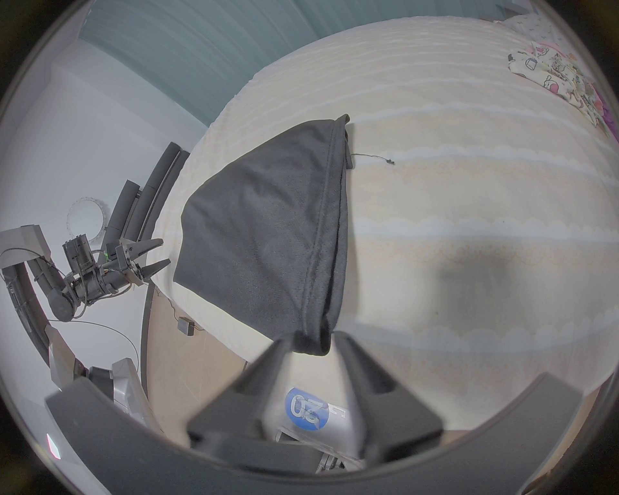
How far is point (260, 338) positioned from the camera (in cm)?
14.9

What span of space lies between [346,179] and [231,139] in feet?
1.313

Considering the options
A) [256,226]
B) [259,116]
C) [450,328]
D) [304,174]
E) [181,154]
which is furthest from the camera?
[181,154]

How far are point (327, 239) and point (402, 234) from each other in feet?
0.187

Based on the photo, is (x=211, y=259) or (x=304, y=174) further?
(x=211, y=259)

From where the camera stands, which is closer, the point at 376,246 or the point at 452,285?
the point at 452,285

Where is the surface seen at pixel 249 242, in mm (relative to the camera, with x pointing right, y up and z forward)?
(-71, 6, 194)

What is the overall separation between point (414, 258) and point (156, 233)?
0.703 m

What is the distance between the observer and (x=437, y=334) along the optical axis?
82 mm

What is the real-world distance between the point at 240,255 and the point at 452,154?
0.815ft

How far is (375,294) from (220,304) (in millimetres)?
174

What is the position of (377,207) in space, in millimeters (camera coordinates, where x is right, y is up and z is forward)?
(56, 34, 130)

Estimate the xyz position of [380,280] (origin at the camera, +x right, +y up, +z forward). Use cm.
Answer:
(5.0, -2.3, 11.2)

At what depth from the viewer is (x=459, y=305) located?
8.0 centimetres

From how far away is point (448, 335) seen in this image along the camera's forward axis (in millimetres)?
78

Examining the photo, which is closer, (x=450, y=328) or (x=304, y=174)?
(x=450, y=328)

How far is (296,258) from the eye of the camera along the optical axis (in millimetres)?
154

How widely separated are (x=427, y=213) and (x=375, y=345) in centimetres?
10.1

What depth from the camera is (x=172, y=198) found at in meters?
0.490

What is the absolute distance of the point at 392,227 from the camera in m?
0.119

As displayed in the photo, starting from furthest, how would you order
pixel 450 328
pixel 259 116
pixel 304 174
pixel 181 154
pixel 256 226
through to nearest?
1. pixel 181 154
2. pixel 259 116
3. pixel 256 226
4. pixel 304 174
5. pixel 450 328

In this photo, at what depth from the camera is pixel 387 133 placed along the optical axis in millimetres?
147

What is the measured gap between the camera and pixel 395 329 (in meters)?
0.097
